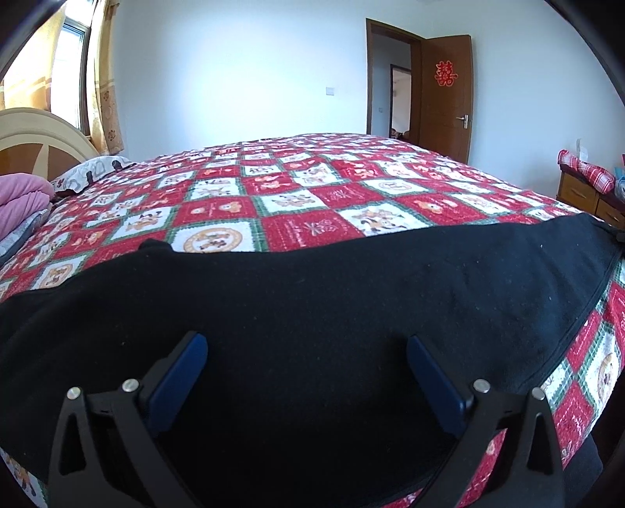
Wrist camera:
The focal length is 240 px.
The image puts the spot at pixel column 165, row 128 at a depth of 1673 mm.
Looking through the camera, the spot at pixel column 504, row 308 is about 116 mm away.
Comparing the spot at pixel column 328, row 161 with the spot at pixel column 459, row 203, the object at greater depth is the spot at pixel column 328, row 161.
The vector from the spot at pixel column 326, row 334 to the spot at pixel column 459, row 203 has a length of 287 mm.
